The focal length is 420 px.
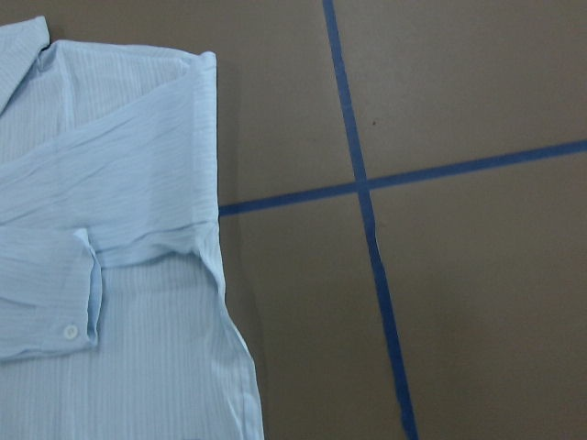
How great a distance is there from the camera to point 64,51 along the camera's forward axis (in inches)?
17.72

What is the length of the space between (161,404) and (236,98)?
27.4cm

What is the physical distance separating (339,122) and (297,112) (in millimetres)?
40

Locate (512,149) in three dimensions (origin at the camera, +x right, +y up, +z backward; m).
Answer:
(0.180, 0.057, -0.352)

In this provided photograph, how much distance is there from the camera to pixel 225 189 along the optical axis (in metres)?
0.378

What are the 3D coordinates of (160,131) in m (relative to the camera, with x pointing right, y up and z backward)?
(-0.127, 0.083, -0.404)

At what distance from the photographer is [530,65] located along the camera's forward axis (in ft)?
1.216

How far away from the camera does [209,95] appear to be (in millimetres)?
404

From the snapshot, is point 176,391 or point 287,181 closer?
point 176,391

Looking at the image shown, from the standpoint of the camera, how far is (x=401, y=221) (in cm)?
34.8

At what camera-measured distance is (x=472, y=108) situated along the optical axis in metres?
0.367

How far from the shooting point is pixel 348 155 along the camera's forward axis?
0.371 metres

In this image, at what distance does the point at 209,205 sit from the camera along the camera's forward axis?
366 millimetres

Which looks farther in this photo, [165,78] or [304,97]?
[165,78]

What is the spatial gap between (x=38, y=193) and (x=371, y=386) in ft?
1.137

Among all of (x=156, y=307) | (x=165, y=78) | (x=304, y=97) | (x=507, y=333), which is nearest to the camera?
(x=507, y=333)

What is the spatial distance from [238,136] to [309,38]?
0.120 meters

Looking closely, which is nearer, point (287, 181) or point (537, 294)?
point (537, 294)

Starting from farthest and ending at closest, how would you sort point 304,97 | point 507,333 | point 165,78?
point 165,78
point 304,97
point 507,333

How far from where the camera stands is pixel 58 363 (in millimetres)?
352

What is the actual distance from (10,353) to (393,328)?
1.046 ft

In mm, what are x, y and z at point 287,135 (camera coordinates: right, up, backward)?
(-6, 76, -385)

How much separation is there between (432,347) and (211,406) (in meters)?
0.173
